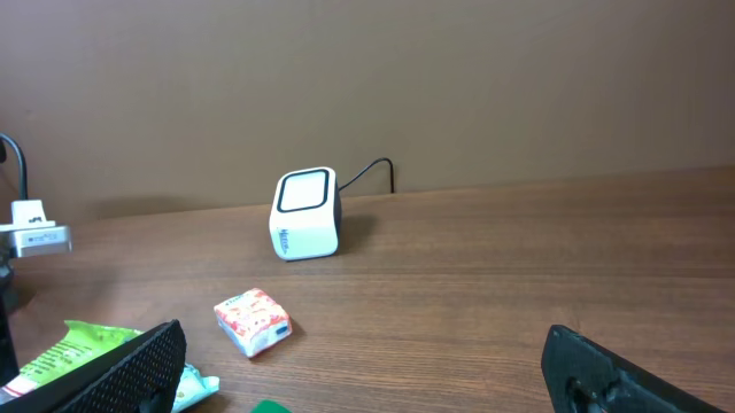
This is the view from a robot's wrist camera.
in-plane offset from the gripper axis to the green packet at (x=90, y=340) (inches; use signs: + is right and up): [-11.4, -8.6]
